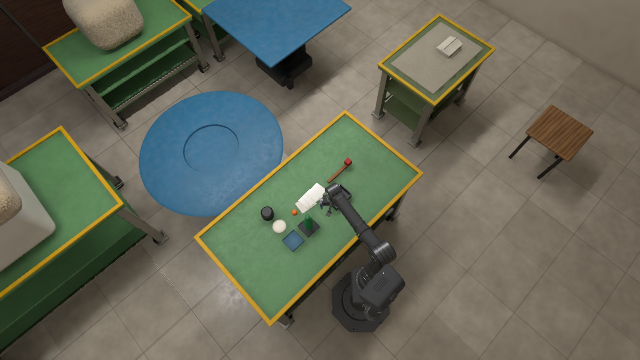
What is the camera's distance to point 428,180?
3.36 metres

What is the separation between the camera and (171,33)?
3.56 m

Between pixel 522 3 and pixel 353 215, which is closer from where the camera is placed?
pixel 353 215

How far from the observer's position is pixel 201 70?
153.89 inches

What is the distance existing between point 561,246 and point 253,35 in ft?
10.31

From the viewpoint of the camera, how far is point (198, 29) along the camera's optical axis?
3962 mm

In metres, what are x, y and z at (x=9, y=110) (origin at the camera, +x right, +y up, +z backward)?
(-3.218, 0.720, -3.807)

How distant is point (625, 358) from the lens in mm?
2715

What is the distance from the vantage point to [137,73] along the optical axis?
3380mm

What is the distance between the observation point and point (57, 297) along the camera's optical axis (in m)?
2.80

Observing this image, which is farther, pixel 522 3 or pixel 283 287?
pixel 522 3

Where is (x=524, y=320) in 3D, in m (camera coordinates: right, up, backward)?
(1.582, -1.087, -2.841)

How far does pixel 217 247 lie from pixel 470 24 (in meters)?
3.73

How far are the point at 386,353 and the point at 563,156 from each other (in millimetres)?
2085

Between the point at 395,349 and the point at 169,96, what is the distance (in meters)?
3.22

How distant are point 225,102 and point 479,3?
10.980 feet

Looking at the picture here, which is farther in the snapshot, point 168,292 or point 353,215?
point 168,292

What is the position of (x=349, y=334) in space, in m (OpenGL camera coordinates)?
(0.227, -1.189, -2.826)

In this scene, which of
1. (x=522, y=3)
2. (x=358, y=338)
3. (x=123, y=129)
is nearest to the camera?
(x=358, y=338)

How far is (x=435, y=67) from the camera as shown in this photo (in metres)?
2.95

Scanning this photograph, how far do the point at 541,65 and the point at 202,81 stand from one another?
142.05 inches

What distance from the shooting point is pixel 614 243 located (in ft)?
10.10

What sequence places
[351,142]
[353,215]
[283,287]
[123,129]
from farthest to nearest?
[123,129] → [351,142] → [283,287] → [353,215]
